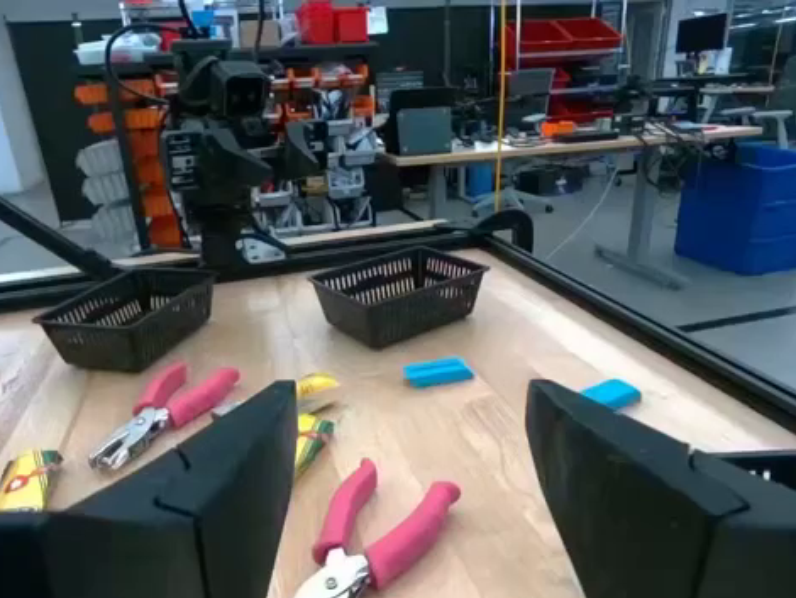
how do i move the hand so it points straight at the pink-handled pliers at x=349, y=573, left/right and up/down
A rough figure will do. Just 2 cm left and 16 cm down.
find the forward offset of the pink-handled pliers at x=349, y=573 from the fingertips along the approach axis
A rough figure will do. Roughly 11 cm ahead of the tips.
side-to-side offset of the blue eraser at x=441, y=371 from fingertips
A rough figure will do. About 6 cm right, I think.
How far does the TCP still need to travel forward to reach the level of the blue eraser at x=441, y=371? A rough figure will do. About 31 cm, forward only.
